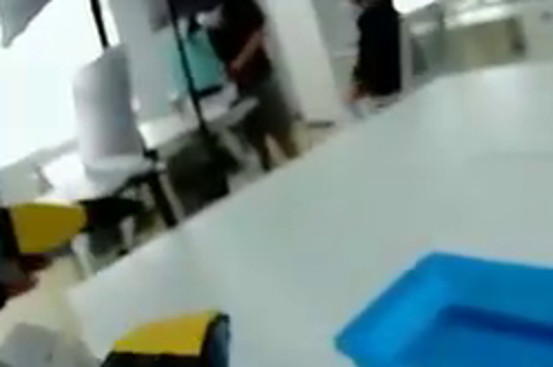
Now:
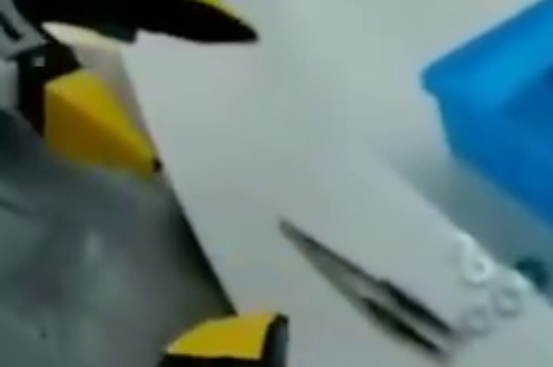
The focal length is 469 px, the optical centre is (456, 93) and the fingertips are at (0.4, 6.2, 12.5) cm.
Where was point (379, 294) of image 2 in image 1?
out of view
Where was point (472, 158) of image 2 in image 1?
out of view
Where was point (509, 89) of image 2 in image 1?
[406, 336]
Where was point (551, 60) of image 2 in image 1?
[438, 306]
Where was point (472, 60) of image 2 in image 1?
[371, 322]
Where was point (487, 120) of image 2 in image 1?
[394, 365]
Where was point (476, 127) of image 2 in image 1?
out of view
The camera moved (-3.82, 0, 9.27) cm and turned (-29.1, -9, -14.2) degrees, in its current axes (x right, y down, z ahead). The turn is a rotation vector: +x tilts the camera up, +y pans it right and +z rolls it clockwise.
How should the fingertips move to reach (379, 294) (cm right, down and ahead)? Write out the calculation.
Match in image 1: out of view, so can't triangulate
Depth ≈ 20.4 cm
Right of the camera ≈ -3.6 cm
Down from the camera ≈ 9.4 cm
Offset = (right, down, depth) - fingertips = (-3.6, 9.4, 20.4) - (0.4, 6.2, 12.5) = (-4.0, 3.2, 7.9) cm
Between the fingers? no
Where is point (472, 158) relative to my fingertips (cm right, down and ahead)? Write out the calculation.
Match in image 1: out of view, so can't triangulate
Depth ≈ 25.5 cm
Right of the camera = (x - centre x) * depth / focal length = (472 - 456) * 25.5 / 469 = 0.9 cm
Down from the camera = (y - centre y) * depth / focal length = (158 - 93) * 25.5 / 469 = 3.5 cm
Offset = (right, down, depth) - fingertips = (0.9, 3.5, 25.5) - (0.4, 6.2, 12.5) = (0.5, -2.7, 13.0) cm
Between the fingers? no
